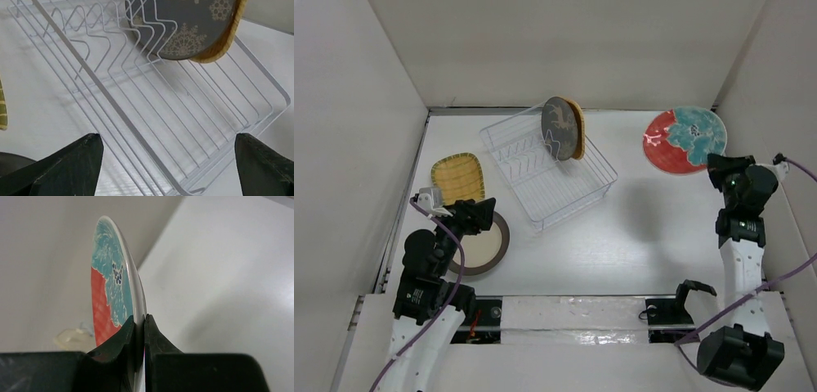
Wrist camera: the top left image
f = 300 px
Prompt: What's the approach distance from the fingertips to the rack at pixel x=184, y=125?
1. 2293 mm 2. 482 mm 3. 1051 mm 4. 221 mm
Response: 4. 221 mm

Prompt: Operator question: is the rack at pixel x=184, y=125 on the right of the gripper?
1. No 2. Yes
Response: 2. Yes

